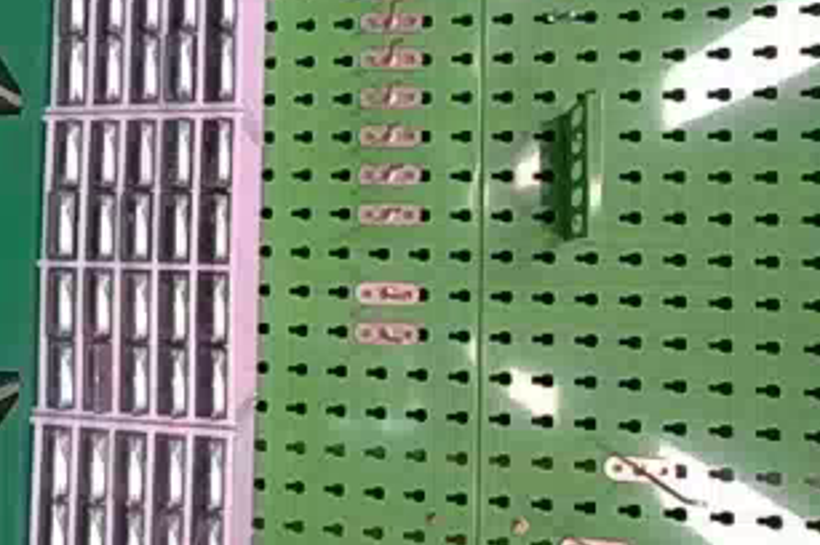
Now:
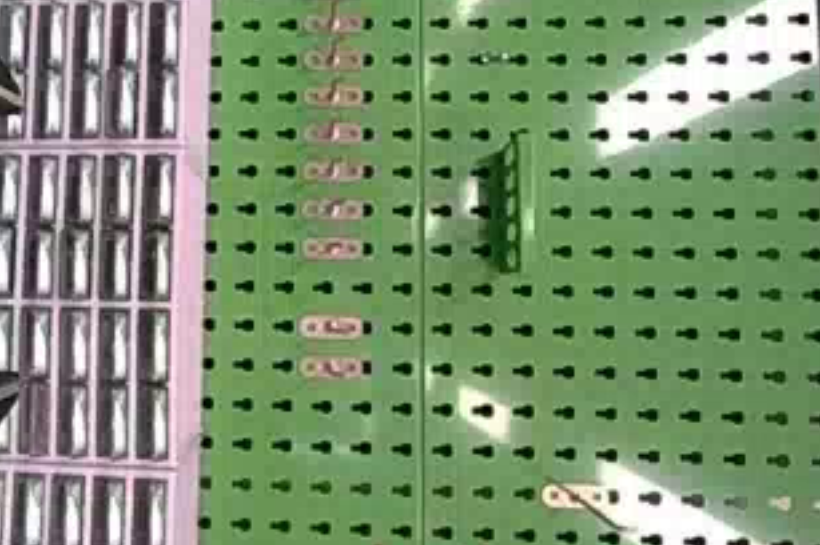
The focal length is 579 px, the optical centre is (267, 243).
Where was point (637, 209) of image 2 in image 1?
[714, 173]
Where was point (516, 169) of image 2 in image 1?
[583, 132]
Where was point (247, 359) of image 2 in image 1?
[301, 324]
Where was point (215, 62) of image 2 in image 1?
[270, 27]
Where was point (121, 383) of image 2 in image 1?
[181, 344]
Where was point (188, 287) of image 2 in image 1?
[244, 252]
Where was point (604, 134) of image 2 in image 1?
[680, 95]
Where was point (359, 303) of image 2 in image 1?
[415, 269]
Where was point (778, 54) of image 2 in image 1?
out of view
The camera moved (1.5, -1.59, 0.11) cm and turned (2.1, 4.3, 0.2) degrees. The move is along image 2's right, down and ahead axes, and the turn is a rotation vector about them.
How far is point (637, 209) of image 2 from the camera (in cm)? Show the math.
Match in image 1: (714, 173)
Lens distortion: small
Corrected for the turn = (714, 173) rotated by (-2.1, -4.3, -0.2) degrees = (647, 196)
Disparity in y = 196 - 209 = -13 px
Pixels from centre = 196 - 243 = -47 px
Depth = (focal length * move down - pixels from centre * move ahead) / disparity = (579 * (-1.59) - (-47) * 0.11) / (-13) = (-920.61 - (-5.17)) / (-13) = -915.44 / (-13) = 70.4 cm
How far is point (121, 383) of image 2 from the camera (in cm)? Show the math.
Match in image 1: (181, 344)
Lens distortion: small
Corrected for the turn = (181, 344) rotated by (-2.1, -4.3, -0.2) degrees = (136, 368)
Disparity in x = 136 - 121 = 15 px
Pixels from centre = 136 - 267 = -131 px
Depth = (focal length * move right - pixels from centre * move ahead) / disparity = (579 * 1.5 - (-131) * 0.11) / 15 = (868.5 - (-14.41)) / 15 = 882.91 / 15 = 58.9 cm
